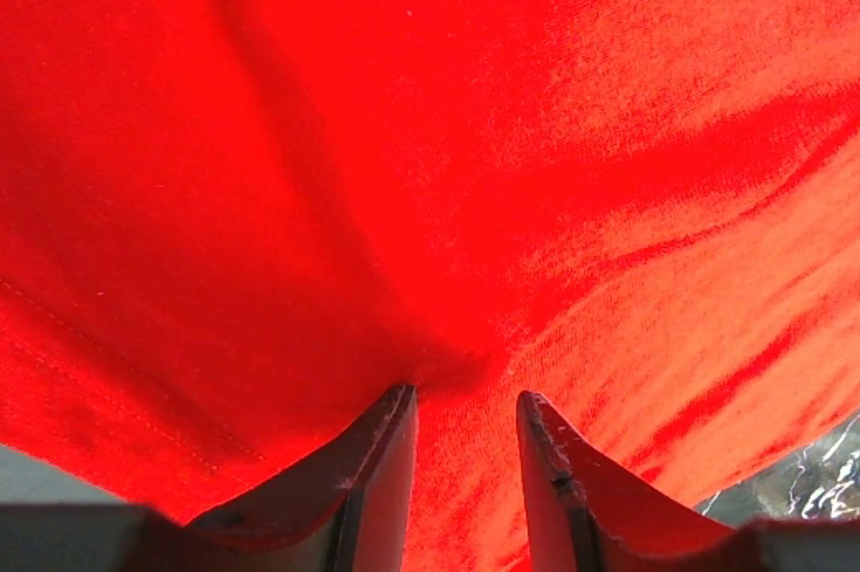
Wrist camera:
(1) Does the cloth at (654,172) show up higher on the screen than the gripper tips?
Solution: Yes
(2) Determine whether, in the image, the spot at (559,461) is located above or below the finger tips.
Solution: Below
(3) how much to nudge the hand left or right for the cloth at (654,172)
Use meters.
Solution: Right by 0.041 m
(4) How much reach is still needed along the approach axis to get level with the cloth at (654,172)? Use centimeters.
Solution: 3.2 cm
